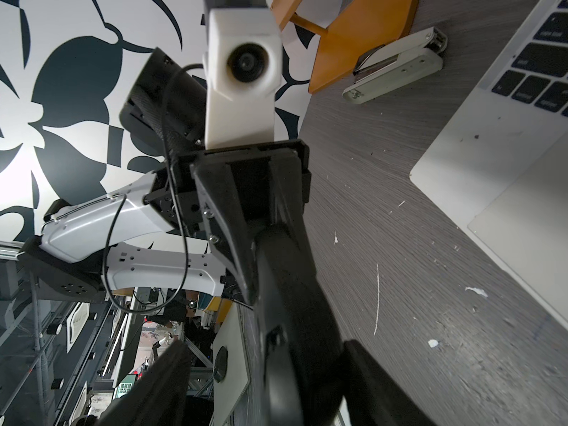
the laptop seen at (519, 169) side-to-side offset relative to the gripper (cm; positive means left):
-19.2
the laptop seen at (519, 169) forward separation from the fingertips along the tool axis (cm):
11.8
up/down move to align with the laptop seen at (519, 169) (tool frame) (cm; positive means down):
-3.5
